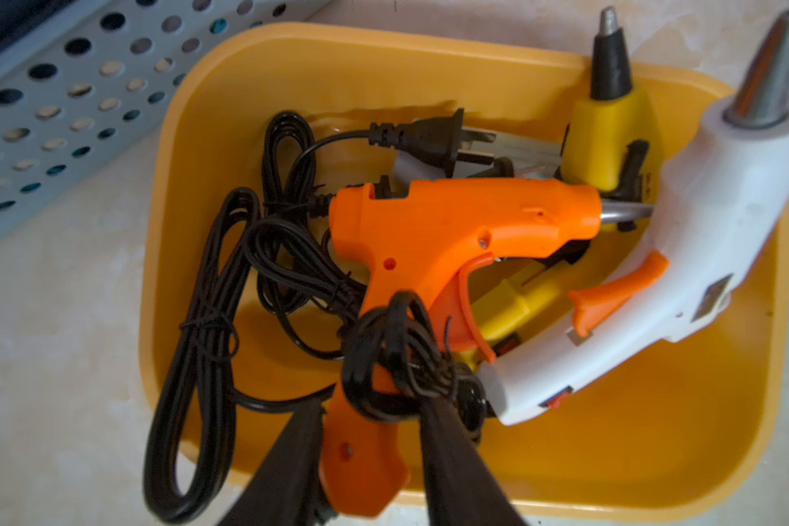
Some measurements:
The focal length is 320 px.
Report the horizontal and vertical correction that brings the gripper in line with the yellow tub at (655, 443).
1) 0.132 meters left, 0.058 meters up
2) 0.132 meters left, 0.058 meters down
3) 0.132 meters right, 0.058 meters up
4) 0.132 meters right, 0.058 meters down
Answer: 4
Along the gripper's axis, how far is the yellow tub at (655, 443) ahead of the jaws?
1) 0.060 meters
2) 0.029 meters
3) 0.014 meters
Answer: 2
Could you work out how far sideways the hand has to go to line up with the glue gun at (728, 183)?
1) 0.097 meters left
2) 0.097 meters right
Answer: 2
remaining fingertip advance to the glue gun at (728, 183)?
Answer: 0.021 meters
